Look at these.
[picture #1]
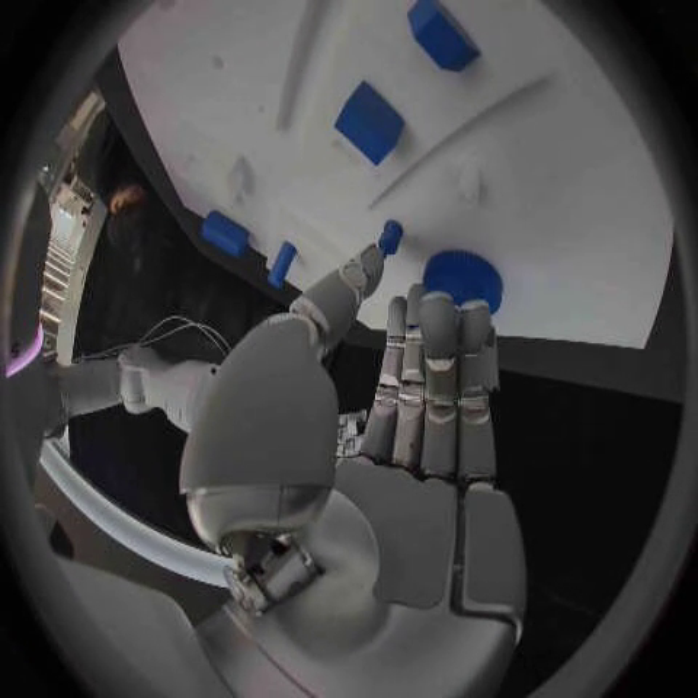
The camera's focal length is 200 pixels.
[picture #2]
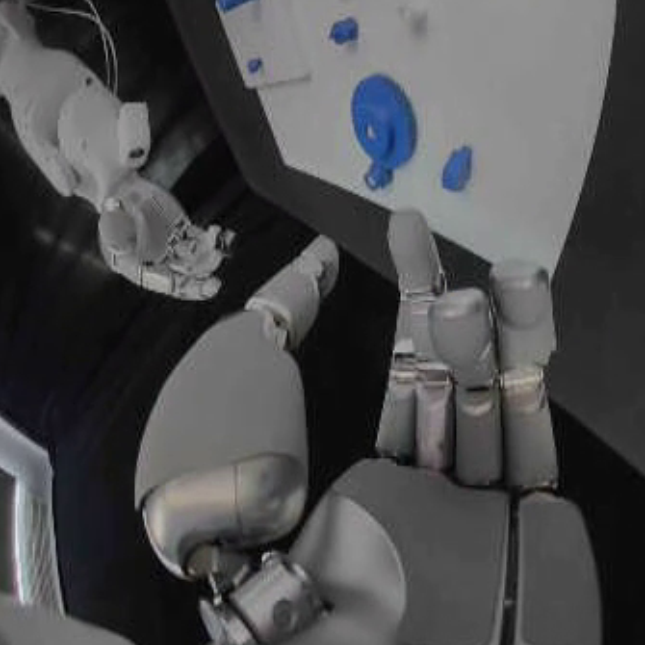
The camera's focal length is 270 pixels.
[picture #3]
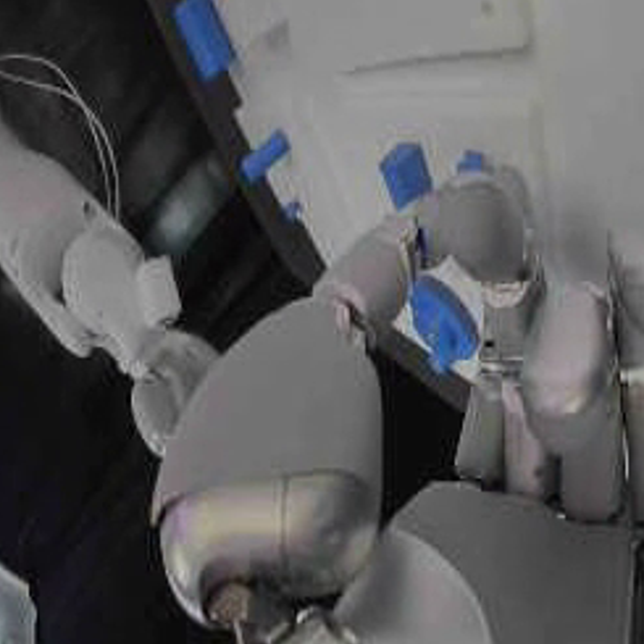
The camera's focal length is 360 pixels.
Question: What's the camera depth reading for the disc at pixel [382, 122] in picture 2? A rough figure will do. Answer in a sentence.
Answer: I'd estimate 161mm.

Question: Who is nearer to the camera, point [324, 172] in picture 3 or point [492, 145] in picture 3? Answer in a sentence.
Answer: Point [492, 145] in picture 3 is nearer.

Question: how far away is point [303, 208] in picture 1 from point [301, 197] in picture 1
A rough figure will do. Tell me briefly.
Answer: ~12mm

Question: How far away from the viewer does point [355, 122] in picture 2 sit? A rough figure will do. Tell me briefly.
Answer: Approximately 181mm.

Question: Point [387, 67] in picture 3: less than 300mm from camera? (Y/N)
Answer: Y.

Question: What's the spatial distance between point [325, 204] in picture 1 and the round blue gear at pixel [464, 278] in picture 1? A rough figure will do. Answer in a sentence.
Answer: My estimate is 109mm.

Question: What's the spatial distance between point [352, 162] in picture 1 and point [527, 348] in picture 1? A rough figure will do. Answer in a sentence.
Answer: It comes to 228mm.

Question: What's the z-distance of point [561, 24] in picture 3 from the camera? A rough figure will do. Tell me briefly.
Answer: Maybe 70mm.

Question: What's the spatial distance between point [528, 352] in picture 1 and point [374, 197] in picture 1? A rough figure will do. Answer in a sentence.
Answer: That's roughly 217mm.

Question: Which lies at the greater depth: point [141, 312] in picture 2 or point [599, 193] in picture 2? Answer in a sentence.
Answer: That's point [141, 312] in picture 2.

